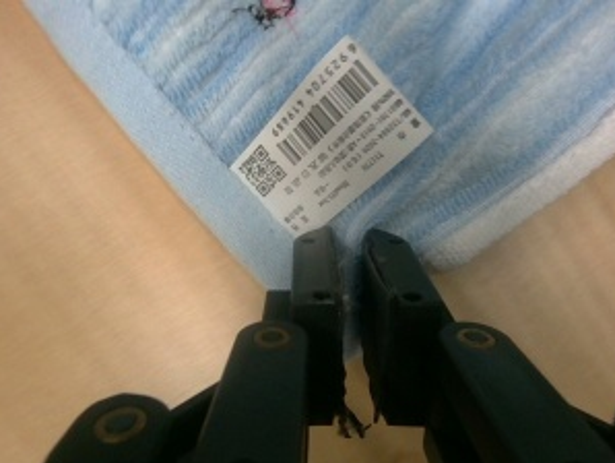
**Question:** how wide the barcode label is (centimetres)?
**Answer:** 2.6 centimetres

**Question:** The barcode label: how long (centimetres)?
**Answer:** 3.8 centimetres

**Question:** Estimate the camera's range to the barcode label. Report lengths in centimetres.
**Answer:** 9.8 centimetres

